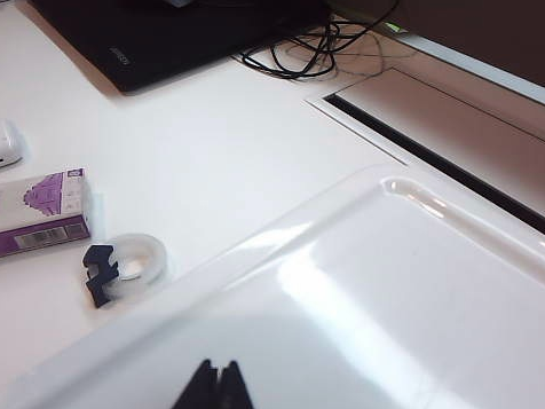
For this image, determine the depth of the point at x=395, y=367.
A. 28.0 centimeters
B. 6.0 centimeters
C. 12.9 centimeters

A

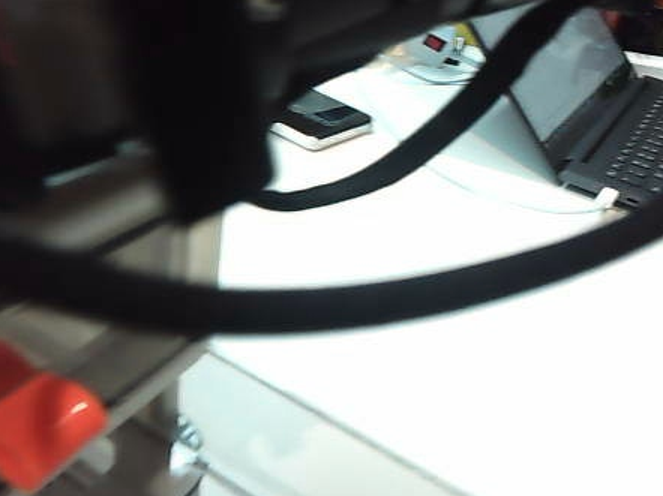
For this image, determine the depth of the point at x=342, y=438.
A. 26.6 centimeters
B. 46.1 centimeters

A

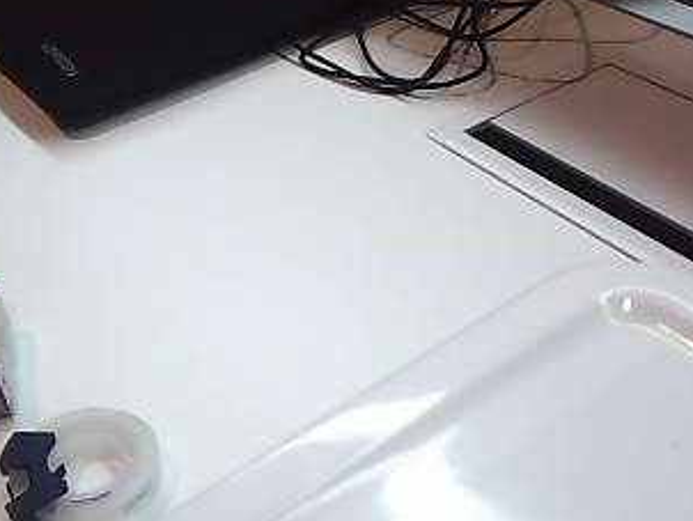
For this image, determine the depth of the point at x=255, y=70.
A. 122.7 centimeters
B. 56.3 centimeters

B

